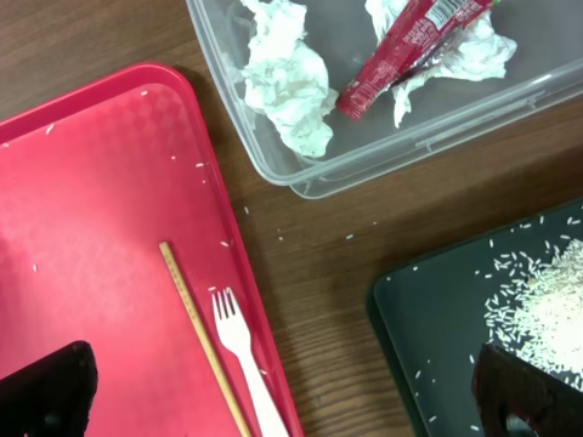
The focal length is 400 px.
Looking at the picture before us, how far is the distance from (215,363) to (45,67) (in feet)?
1.055

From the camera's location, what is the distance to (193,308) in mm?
339

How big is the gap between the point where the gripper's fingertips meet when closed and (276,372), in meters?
0.249

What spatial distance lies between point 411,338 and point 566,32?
270 millimetres

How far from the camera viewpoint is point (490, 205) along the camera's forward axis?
31.5 cm

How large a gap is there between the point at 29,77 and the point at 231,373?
339 mm

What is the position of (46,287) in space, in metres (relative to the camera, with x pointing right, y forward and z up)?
(-0.228, 0.361, -0.064)

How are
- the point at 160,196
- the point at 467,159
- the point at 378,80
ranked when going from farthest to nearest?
the point at 160,196, the point at 467,159, the point at 378,80

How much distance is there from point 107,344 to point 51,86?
24.9cm

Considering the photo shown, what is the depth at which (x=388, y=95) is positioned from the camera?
32.2 cm

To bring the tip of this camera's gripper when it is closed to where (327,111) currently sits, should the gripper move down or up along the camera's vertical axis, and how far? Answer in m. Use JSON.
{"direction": "up", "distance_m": 0.117}

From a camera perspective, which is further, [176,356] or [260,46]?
[176,356]

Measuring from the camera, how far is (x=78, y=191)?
360 mm

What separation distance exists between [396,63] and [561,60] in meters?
0.134

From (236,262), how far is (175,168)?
0.330 ft

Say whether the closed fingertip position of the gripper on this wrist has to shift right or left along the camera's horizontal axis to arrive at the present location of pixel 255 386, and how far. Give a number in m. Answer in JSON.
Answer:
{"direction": "left", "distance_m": 0.028}

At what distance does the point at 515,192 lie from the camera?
313 mm

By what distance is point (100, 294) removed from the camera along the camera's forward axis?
354mm

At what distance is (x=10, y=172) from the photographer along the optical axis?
0.370 m

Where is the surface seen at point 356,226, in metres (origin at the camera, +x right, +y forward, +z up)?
(0.054, 0.328, -0.007)

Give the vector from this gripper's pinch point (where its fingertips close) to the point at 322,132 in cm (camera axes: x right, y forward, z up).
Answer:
(2.6, 21.5, 10.2)

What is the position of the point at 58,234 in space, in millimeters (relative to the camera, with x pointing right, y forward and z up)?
(-217, 361, -15)

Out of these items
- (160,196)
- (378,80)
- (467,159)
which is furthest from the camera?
(160,196)

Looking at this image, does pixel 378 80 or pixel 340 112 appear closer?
pixel 378 80

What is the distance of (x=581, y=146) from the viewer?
0.308 m

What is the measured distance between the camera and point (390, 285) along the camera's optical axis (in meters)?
0.320
